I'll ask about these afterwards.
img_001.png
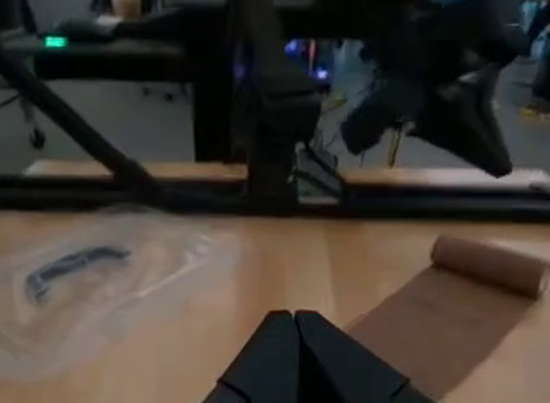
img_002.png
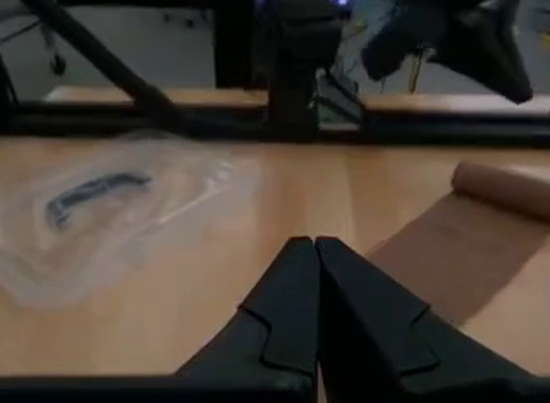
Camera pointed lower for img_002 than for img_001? yes
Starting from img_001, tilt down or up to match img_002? down
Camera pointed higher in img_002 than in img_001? no
